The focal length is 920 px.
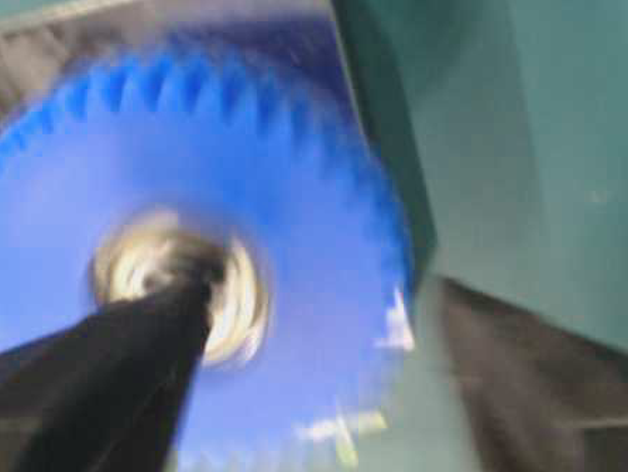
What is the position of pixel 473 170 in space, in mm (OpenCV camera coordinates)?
(41, -17, 239)

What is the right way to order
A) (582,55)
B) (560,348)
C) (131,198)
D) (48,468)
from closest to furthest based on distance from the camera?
(48,468) → (560,348) → (131,198) → (582,55)

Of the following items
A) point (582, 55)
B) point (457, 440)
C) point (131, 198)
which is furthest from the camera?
point (457, 440)

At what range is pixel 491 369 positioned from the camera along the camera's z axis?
0.388 ft

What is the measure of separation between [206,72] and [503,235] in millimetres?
114

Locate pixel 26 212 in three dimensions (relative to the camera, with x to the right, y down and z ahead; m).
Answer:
(-0.051, -0.004, 0.163)

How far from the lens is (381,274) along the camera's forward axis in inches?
6.45

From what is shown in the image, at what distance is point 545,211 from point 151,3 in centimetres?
11.2

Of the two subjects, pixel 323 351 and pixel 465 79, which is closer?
pixel 323 351

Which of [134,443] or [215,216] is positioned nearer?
[134,443]

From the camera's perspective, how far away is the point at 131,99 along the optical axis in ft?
0.507

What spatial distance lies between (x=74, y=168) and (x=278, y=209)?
3.6cm

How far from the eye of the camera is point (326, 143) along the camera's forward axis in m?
0.160

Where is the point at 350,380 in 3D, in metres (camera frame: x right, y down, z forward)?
(0.007, 0.027, 0.172)

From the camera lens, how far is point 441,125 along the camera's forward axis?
23.6 centimetres

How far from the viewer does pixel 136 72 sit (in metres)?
0.157

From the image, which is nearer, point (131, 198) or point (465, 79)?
point (131, 198)

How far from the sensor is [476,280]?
250 mm

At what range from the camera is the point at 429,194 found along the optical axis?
0.796 ft

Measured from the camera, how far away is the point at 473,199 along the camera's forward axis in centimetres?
24.2

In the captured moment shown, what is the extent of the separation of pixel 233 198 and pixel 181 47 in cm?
6.6

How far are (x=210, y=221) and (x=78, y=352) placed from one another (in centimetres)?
5.5

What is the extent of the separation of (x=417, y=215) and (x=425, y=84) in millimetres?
35
